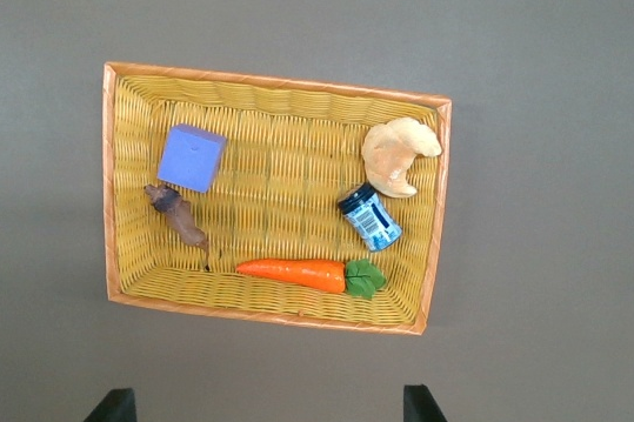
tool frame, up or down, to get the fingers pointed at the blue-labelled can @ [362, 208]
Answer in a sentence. For pointing at the blue-labelled can @ [362, 208], the required vertical shift in the end effector's frame is up.
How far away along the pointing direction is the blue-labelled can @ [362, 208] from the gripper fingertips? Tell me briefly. 382 millimeters from the fingertips.
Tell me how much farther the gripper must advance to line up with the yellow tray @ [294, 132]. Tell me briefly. About 419 millimeters, forward only.
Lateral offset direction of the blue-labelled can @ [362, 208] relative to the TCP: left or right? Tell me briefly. Right, that's it.
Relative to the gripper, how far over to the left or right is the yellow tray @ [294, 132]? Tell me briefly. 6 millimeters to the right, approximately.
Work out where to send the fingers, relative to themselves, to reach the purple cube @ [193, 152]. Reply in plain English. 107 millimeters to the left, 103 millimeters up and 361 millimeters forward, gripper frame.
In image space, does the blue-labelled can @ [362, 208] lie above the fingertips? Yes.
